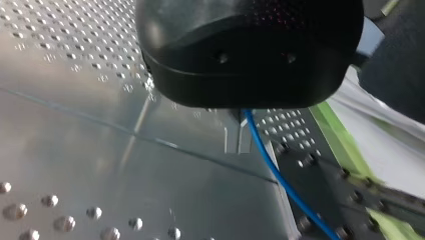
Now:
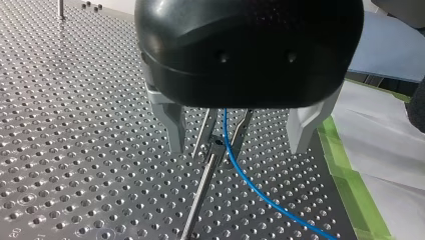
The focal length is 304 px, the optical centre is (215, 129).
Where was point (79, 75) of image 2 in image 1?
out of view
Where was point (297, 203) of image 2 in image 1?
hidden
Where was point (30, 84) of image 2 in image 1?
out of view
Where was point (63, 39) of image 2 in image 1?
out of view
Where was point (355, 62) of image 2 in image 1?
hidden
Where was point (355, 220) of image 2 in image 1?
[317, 116]
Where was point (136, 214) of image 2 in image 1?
[105, 52]
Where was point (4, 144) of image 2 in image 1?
out of view
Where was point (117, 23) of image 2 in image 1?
out of view
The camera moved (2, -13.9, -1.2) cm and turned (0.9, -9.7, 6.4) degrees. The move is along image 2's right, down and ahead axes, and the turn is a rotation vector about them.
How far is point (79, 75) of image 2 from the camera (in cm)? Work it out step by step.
Match in image 1: out of view, so can't triangulate
Estimated depth ≈ 48.4 cm
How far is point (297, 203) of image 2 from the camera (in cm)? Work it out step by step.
Match in image 1: hidden, so can't triangulate
Estimated depth ≈ 37.0 cm
